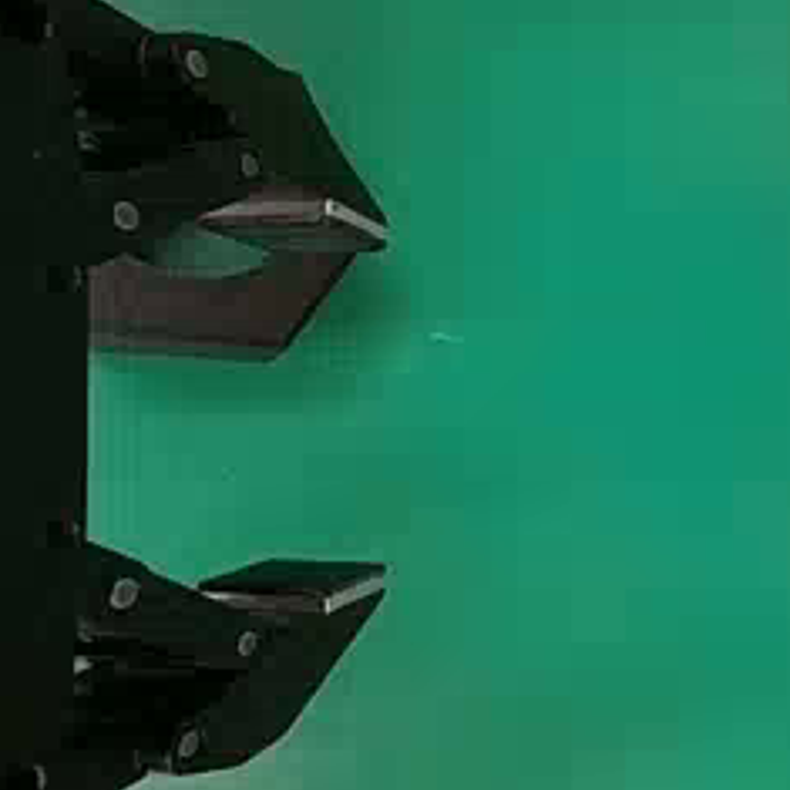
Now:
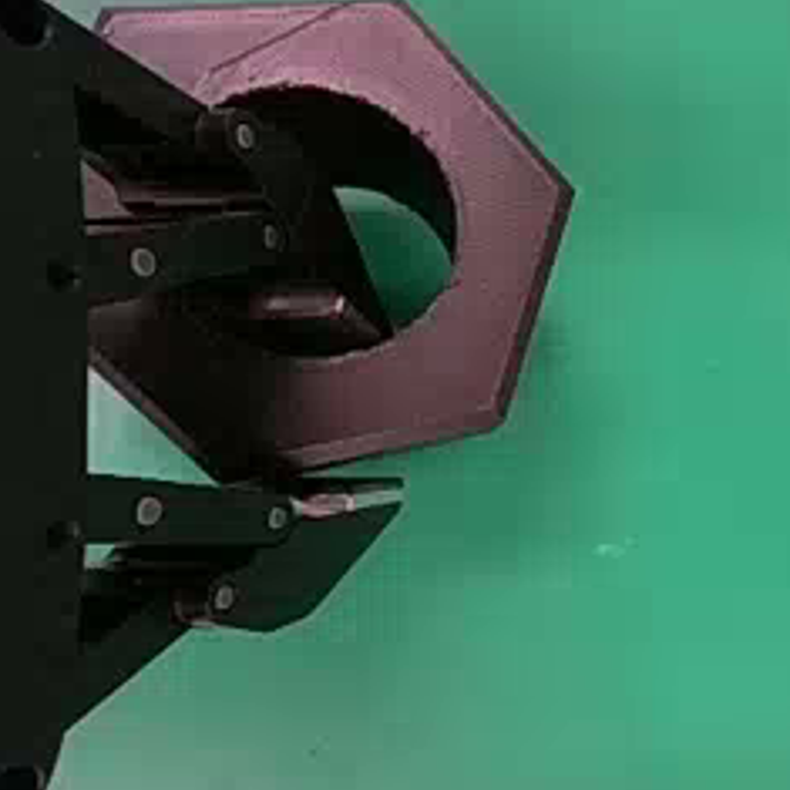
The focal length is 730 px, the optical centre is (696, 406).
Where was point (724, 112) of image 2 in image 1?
out of view
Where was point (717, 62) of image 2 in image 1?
out of view
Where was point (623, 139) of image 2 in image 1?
out of view
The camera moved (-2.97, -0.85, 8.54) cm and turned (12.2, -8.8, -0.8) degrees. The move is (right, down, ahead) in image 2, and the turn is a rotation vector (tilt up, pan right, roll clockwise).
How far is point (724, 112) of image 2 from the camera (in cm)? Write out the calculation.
Same point in image 1: out of view, so can't triangulate
Depth ~ 41.3 cm
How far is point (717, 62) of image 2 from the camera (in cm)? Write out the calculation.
Same point in image 1: out of view, so can't triangulate
Depth ~ 42.0 cm
